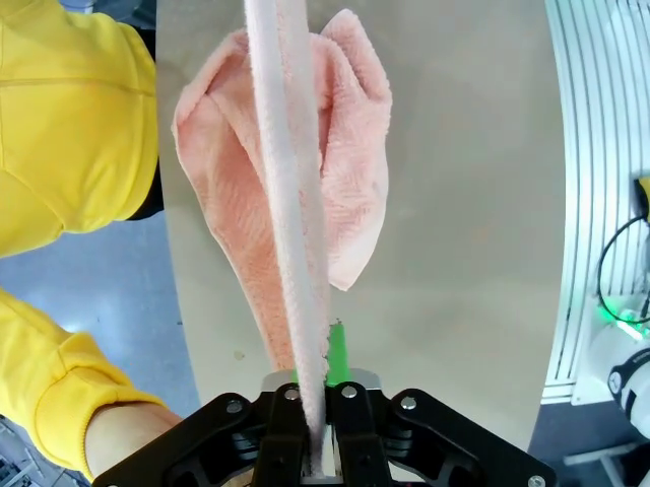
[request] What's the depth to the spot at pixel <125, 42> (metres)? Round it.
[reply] 0.48 m.
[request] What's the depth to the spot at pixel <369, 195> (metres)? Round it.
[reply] 0.44 m.
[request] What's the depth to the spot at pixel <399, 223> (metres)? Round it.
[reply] 0.48 m.
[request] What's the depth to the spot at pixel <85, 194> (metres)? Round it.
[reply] 0.46 m.
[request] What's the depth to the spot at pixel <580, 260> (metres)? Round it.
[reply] 0.56 m.
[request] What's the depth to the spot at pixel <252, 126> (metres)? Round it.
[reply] 0.41 m.
